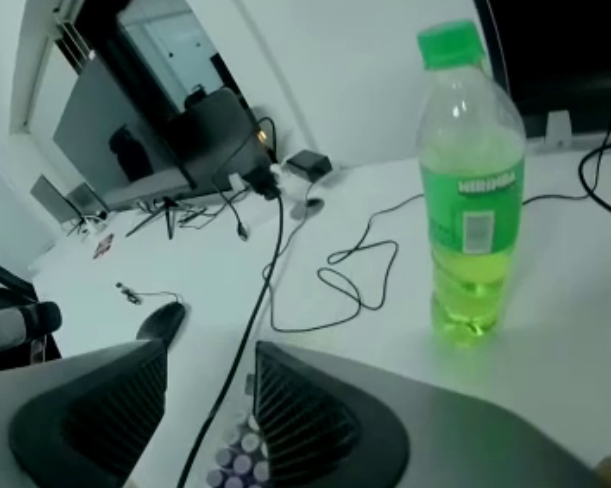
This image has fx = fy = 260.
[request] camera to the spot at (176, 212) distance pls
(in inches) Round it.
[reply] 29 inches from the camera.
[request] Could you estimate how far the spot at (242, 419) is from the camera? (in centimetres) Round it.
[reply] The camera is 21 centimetres from the spot at (242, 419).
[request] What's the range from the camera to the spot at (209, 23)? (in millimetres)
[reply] The spot at (209, 23) sits about 423 millimetres away.
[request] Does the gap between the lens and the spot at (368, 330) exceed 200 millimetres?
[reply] yes
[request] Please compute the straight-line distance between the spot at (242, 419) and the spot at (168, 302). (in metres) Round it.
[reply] It's about 0.29 metres.
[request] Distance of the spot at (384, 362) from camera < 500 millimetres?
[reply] yes
